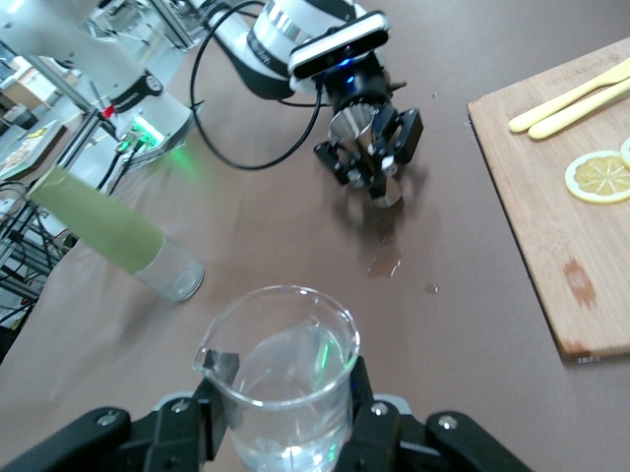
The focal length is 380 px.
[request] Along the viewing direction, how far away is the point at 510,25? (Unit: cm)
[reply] 55.6
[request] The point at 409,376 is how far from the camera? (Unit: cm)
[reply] 33.3
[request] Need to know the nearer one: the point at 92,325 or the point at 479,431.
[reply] point at 479,431
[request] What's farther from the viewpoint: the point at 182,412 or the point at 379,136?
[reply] point at 379,136
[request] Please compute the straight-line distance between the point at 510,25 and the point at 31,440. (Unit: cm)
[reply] 91.6
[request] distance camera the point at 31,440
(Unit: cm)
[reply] 53.8
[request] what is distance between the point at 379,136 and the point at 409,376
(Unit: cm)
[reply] 22.7
